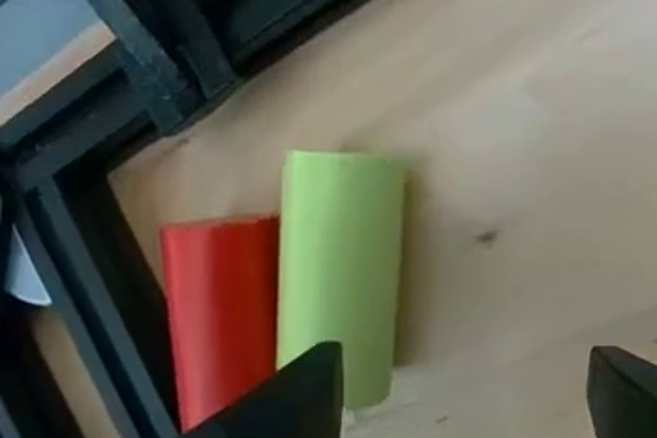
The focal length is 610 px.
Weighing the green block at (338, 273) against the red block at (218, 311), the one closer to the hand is the green block.
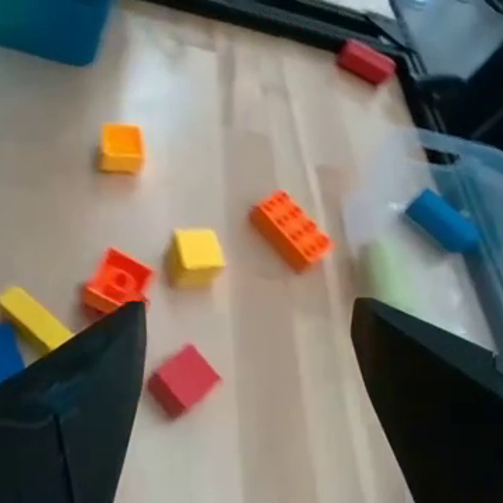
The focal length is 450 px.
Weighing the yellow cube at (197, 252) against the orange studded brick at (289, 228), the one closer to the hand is the yellow cube.
